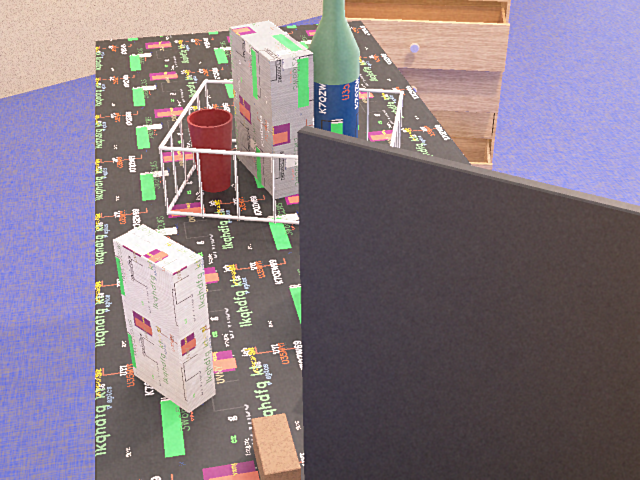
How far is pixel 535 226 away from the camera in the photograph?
0.42 metres

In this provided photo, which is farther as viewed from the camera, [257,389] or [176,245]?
[257,389]

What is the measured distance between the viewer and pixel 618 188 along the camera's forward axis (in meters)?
3.20

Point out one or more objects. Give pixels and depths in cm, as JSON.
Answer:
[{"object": "box", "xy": [270, 101], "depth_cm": 119.2}]

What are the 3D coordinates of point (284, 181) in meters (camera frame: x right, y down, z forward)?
(-0.051, -0.084, 1.264)

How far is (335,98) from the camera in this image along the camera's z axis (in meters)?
1.26

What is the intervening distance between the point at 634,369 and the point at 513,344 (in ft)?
0.20

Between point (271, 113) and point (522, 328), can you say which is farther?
point (271, 113)

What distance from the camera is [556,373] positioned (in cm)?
46.1

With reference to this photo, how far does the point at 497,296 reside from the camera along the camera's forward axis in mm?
456

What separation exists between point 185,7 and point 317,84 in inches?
127.14

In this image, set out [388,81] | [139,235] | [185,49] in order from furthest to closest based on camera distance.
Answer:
1. [185,49]
2. [388,81]
3. [139,235]

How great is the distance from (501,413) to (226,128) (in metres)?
0.82

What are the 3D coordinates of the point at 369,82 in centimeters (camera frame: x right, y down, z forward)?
(9.2, -29.4, 163.6)

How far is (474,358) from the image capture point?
0.48m

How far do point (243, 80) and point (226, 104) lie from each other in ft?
0.96

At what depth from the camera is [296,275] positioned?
1113mm

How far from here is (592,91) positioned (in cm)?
393.8
